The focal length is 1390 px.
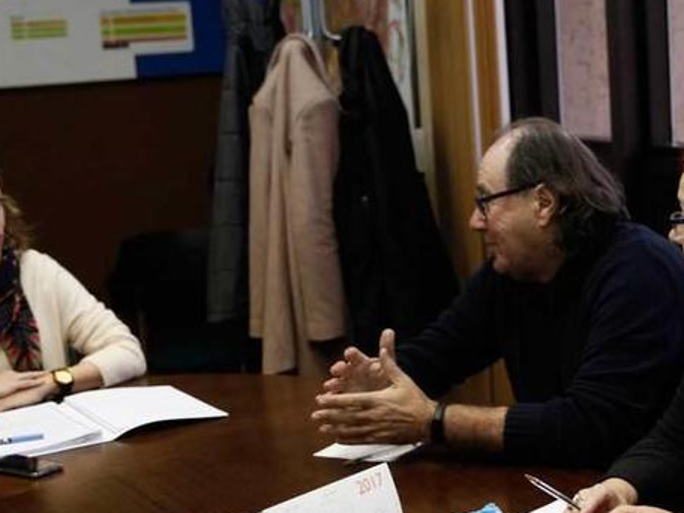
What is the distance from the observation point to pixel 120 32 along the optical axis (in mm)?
5013

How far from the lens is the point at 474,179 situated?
4.08 meters

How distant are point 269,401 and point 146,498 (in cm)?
60

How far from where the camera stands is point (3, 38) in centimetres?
485

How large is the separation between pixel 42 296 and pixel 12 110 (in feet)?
6.25

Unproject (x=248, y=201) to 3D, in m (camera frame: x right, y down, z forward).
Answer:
(-0.29, -0.17, 4.42)

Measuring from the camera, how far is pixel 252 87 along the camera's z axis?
4.41 meters

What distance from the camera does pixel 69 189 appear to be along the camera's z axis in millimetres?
5029

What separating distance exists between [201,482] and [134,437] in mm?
370

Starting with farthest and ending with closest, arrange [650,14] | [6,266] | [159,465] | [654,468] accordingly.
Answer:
[650,14] → [6,266] → [159,465] → [654,468]

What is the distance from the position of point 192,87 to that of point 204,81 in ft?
0.17

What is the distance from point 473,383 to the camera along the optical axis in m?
4.24

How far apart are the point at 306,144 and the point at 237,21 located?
1.91 ft

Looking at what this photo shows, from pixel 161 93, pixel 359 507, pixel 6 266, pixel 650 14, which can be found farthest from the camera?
pixel 161 93

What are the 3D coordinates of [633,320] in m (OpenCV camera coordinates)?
(0.48, 0.11, 2.28)

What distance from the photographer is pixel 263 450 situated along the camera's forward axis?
234 centimetres

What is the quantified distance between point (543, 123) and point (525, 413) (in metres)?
0.61

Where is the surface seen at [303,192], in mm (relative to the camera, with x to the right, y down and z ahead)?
(-110, -185, 4048)

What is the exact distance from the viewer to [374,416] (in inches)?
87.6

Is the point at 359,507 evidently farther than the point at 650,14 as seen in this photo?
No

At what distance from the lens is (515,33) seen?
13.2ft

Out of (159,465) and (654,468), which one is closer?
(654,468)

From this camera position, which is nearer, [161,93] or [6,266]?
[6,266]
